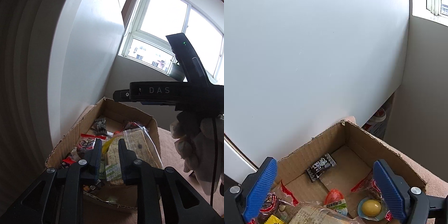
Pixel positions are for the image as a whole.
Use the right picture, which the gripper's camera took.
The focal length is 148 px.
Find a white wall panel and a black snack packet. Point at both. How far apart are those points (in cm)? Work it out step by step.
White wall panel: at (275, 65), depth ~ 16.4 cm
Black snack packet: at (321, 166), depth ~ 22.8 cm
Offset across the image ~ 15.0 cm
Depth offset = 22.8 - 16.4 = 6.4 cm
Straight-line distance = sqrt(offset across the image**2 + depth offset**2) = sqrt(15.0**2 + 6.4**2) = 16.3 cm
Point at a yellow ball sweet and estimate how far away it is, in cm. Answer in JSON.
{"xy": [371, 208], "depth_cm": 16.1}
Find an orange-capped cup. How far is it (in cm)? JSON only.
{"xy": [335, 199], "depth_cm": 18.1}
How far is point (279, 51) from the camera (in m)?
0.157
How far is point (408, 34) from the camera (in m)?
0.415
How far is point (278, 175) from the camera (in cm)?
19.6
